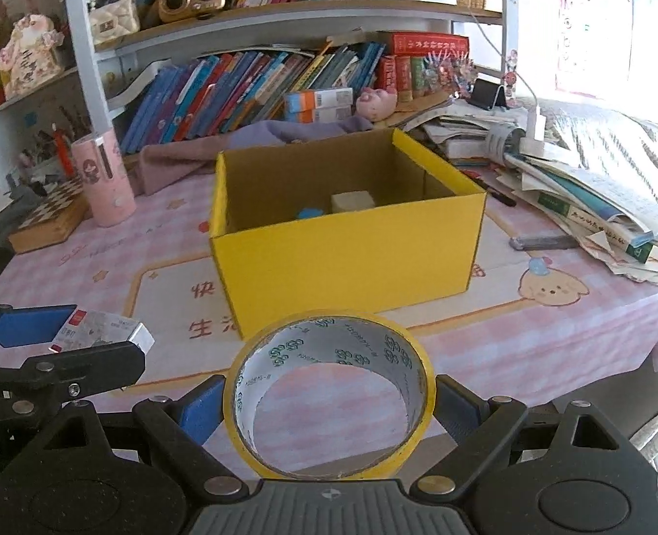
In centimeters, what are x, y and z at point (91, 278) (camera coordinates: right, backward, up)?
(-34.9, -45.4, -1.0)

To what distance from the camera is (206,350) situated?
1.109 ft

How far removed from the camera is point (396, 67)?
80.7cm

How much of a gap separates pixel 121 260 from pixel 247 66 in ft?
1.75

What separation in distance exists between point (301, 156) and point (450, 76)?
1.788ft

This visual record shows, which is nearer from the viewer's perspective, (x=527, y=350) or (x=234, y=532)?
(x=234, y=532)

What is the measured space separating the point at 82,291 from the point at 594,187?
0.78 meters

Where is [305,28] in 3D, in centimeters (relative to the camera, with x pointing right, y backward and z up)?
(-6.2, -84.1, 65.9)

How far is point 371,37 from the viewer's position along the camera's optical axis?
810 millimetres

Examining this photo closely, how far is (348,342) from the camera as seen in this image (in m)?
0.16

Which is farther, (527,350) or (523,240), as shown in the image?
(523,240)

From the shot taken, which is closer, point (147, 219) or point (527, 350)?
point (527, 350)

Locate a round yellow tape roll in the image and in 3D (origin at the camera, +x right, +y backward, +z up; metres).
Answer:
(329, 398), at (0.000, -0.294, -0.111)

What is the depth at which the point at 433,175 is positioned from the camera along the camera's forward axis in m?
0.39

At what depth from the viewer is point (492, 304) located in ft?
1.20

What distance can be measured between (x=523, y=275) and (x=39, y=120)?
132.4cm

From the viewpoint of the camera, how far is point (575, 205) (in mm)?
469

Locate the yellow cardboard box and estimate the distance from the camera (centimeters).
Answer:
(346, 257), 31.2 centimeters

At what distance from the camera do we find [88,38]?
1.717 ft
